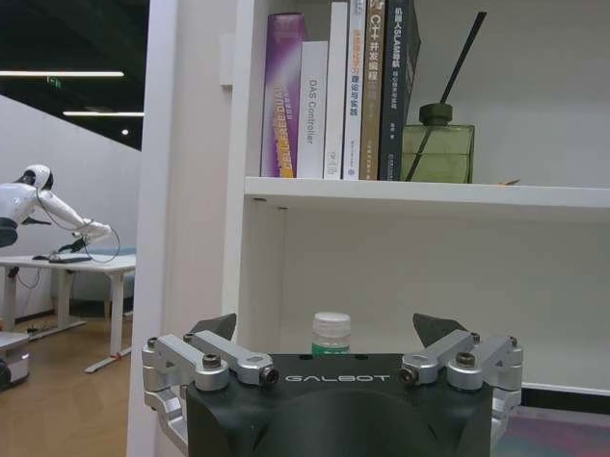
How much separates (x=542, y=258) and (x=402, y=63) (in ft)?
1.213

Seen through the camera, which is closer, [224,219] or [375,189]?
[375,189]

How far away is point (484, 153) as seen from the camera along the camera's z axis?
0.588 metres

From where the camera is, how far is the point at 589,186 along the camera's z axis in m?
0.568

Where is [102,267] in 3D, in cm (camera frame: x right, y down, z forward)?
(-145.3, 28.3, 270.1)

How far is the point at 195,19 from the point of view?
0.661 meters

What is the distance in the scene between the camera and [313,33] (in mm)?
616

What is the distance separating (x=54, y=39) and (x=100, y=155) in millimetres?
2501

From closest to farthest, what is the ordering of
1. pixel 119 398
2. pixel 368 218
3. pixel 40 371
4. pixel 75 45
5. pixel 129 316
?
pixel 368 218 → pixel 119 398 → pixel 40 371 → pixel 129 316 → pixel 75 45

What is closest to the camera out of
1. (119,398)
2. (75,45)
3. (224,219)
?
(224,219)

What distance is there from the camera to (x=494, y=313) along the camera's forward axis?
22.72 inches

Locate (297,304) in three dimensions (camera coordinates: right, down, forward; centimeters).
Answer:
(-1.3, 12.4, 61.7)

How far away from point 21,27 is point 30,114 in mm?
2627

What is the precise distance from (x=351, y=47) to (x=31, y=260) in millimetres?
3355

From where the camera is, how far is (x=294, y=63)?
444mm

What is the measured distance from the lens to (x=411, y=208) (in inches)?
18.08

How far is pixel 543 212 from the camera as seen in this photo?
1.362ft

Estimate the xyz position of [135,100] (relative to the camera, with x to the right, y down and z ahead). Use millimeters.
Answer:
(-2722, -2056, 6071)

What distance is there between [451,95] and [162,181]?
0.498m

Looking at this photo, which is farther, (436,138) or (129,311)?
(129,311)

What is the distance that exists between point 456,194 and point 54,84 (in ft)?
24.221

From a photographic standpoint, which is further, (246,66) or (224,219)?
(224,219)

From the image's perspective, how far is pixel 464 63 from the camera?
0.594 metres
